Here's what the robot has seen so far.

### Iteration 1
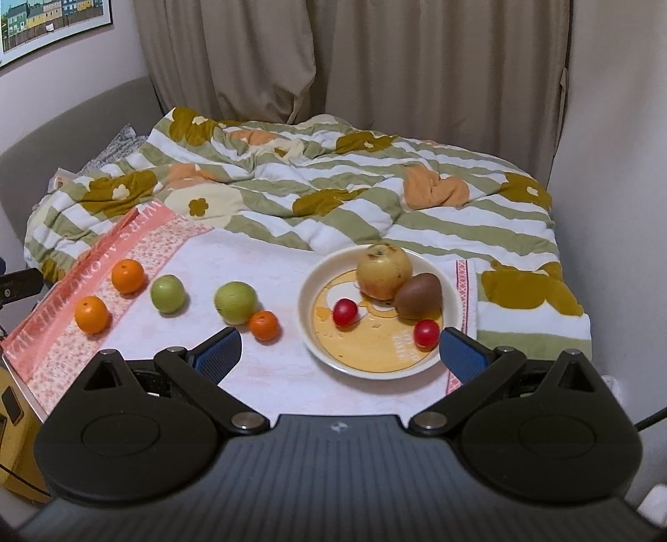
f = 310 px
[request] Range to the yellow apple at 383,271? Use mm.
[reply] 367 millimeters
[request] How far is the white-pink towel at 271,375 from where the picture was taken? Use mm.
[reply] 329 millimeters
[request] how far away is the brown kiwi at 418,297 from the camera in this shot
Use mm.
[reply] 351 millimeters

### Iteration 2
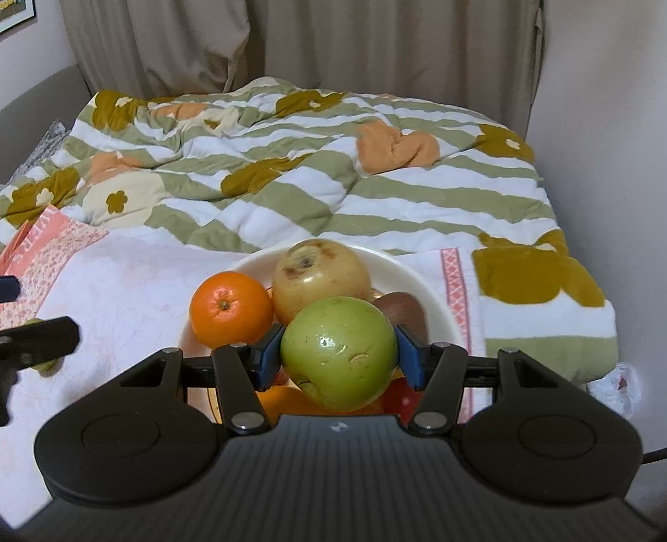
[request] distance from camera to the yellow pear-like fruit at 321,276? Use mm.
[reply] 195 millimeters
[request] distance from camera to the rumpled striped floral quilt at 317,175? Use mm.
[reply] 627 millimeters

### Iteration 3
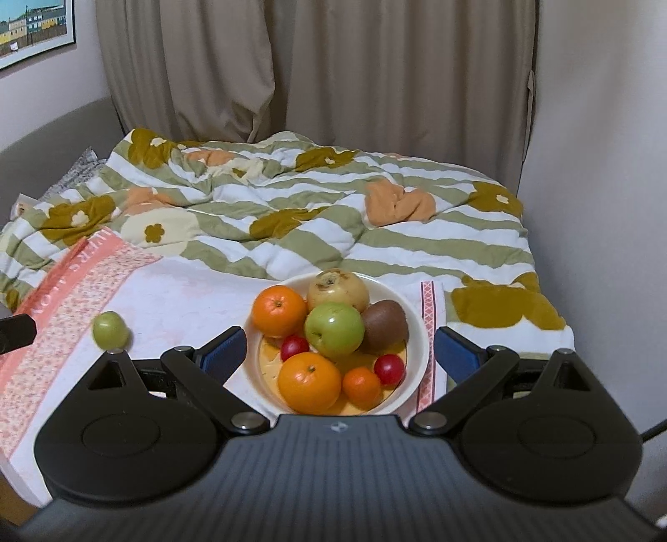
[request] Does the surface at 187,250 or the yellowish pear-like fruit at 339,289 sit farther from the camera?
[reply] The surface at 187,250
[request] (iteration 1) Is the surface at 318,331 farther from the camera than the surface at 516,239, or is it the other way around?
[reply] The surface at 516,239
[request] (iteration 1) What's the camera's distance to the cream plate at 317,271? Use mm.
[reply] 407 millimeters
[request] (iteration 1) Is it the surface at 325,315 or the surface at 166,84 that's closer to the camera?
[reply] The surface at 325,315
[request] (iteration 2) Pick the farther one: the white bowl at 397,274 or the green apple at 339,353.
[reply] The white bowl
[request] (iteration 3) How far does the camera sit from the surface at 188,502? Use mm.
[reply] 33 millimeters
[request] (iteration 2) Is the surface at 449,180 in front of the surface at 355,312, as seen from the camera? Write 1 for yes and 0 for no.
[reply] 0
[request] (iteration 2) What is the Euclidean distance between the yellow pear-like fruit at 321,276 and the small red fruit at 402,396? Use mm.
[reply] 90 millimeters
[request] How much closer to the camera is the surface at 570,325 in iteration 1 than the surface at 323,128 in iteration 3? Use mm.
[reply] 960 millimeters
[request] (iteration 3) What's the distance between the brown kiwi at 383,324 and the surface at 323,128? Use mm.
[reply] 1287 millimeters
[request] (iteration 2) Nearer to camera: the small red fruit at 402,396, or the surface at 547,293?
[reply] The small red fruit at 402,396
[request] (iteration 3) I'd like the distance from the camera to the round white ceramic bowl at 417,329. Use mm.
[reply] 324 millimeters
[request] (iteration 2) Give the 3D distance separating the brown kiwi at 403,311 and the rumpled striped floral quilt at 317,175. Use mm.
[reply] 490 millimeters
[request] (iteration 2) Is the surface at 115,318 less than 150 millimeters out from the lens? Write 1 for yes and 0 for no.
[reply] 0
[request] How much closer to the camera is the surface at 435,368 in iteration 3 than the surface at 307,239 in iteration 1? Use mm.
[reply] 424 millimeters
